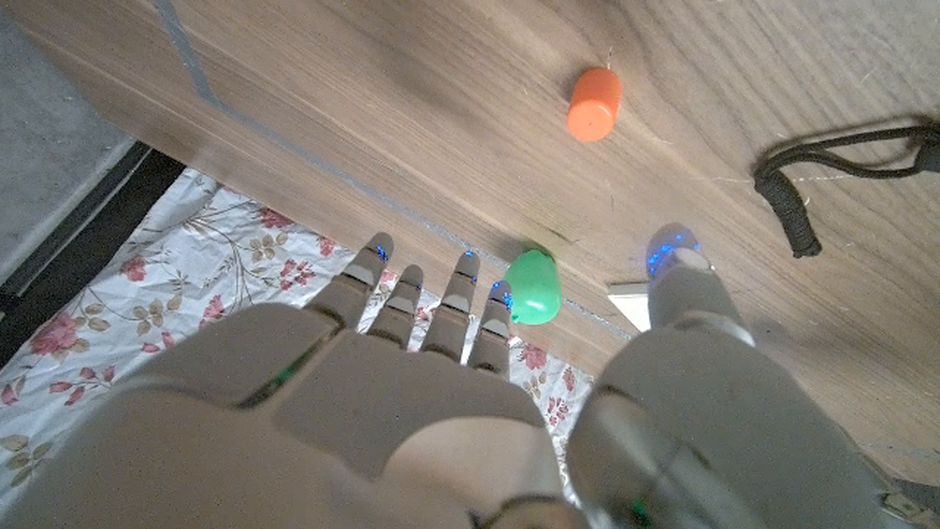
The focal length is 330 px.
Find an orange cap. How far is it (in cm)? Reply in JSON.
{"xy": [595, 100], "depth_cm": 17.2}
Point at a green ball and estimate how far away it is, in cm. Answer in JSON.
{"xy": [533, 271], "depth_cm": 34.6}
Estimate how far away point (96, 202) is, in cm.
52.5
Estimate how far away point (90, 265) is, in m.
0.50
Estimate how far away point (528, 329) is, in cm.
63.2
